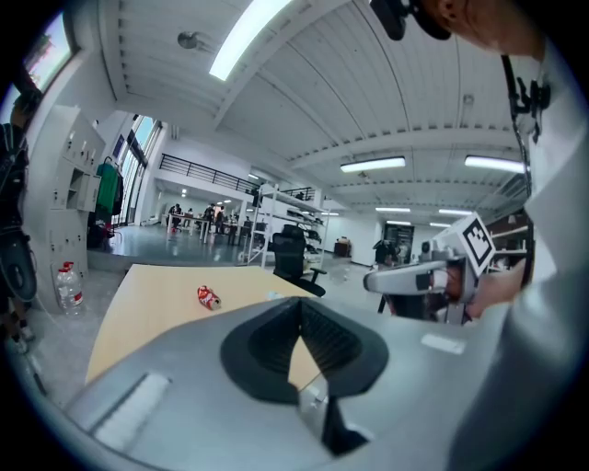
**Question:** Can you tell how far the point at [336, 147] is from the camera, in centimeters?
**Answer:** The point at [336, 147] sits about 225 centimeters away.

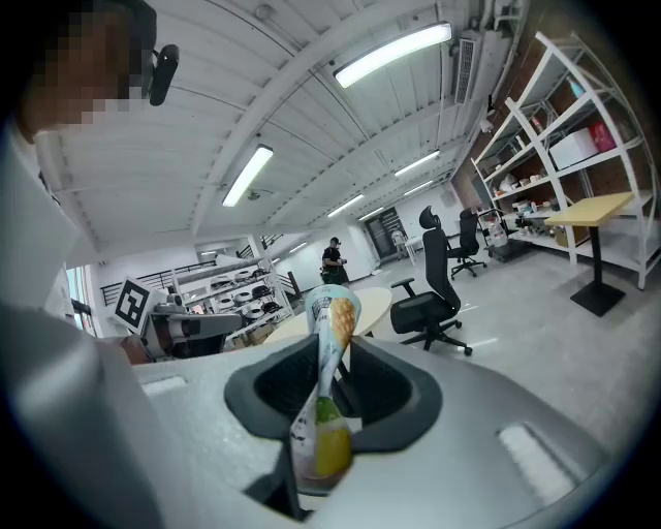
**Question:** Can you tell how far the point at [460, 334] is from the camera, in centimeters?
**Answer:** The point at [460, 334] sits about 111 centimeters away.

